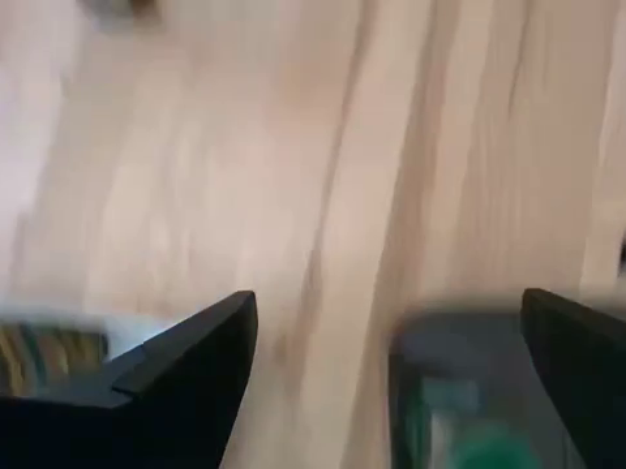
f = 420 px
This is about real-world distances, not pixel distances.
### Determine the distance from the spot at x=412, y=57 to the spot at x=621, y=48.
About 157 mm

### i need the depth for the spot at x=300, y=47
About 297 mm

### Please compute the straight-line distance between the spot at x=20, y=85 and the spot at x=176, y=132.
About 109 mm

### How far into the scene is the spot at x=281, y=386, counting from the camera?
About 276 mm

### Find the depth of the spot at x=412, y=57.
About 295 mm

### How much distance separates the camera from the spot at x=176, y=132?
About 293 mm

